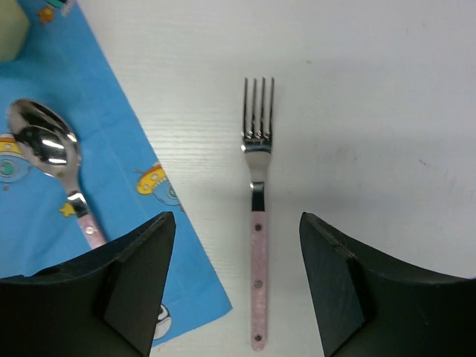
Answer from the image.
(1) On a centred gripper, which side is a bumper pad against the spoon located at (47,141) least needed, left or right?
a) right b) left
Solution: a
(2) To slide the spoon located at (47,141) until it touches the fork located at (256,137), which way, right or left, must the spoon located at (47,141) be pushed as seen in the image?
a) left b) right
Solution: b
